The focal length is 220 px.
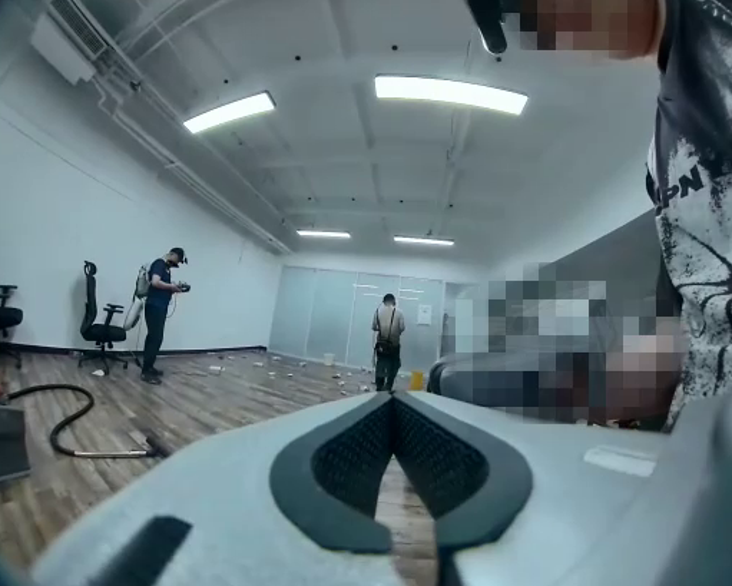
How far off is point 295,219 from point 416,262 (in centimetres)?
313.5

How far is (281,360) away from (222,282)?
1.981 meters

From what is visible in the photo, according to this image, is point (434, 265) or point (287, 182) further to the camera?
point (434, 265)

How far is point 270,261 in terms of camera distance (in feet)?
17.314

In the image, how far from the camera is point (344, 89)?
2007mm

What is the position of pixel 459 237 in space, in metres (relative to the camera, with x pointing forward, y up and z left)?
(4.775, 1.328, -2.193)

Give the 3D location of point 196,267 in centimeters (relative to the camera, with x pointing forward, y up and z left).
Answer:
(335.9, 43.7, 300.2)

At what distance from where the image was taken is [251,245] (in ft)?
15.136

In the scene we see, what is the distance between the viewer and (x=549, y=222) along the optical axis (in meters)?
2.386

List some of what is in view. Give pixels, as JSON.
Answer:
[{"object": "hose", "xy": [70, 417]}]

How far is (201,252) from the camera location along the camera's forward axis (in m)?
3.410

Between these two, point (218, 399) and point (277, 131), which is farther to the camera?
point (277, 131)

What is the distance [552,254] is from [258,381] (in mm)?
4442

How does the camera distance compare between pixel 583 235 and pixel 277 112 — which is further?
pixel 277 112

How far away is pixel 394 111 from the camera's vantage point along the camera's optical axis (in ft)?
7.384

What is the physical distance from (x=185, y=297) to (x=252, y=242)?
196.6 centimetres

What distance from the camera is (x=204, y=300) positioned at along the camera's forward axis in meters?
3.566

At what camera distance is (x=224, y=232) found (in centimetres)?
385.0
